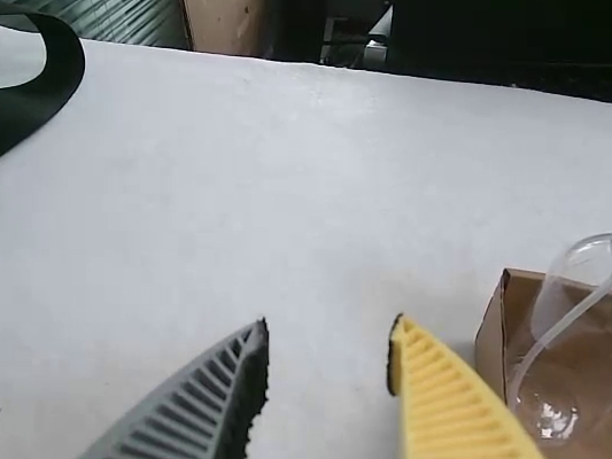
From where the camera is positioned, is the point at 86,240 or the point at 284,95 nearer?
the point at 86,240

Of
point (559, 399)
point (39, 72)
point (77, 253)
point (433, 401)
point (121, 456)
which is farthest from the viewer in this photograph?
point (39, 72)

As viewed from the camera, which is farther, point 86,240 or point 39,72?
point 39,72

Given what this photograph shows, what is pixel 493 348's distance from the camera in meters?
0.228

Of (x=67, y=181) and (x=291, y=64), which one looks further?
(x=291, y=64)

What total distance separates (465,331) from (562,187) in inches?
6.09

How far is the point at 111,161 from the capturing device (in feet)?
1.245

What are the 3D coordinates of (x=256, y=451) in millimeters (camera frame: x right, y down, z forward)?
(-22, 99, 232)

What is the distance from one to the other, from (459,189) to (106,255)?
238 mm

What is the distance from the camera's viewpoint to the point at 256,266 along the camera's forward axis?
0.310 meters

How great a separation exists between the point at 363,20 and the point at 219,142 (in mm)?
1429

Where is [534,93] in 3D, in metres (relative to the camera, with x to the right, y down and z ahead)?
(0.203, -0.121, 0.461)

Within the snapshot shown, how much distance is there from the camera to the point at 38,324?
0.911ft

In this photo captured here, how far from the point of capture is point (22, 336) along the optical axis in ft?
0.891

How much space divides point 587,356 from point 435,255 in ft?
0.445

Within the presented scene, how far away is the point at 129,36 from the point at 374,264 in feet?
2.719

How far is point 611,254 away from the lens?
0.545 ft

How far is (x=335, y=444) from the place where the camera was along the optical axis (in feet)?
0.771

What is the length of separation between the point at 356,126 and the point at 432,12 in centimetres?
25.4

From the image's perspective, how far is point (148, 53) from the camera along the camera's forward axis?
497mm

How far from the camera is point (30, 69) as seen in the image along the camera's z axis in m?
0.471

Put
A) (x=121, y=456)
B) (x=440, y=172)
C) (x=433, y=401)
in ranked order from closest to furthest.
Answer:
(x=121, y=456) < (x=433, y=401) < (x=440, y=172)

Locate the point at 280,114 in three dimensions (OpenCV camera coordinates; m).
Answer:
(-0.021, -0.096, 0.429)
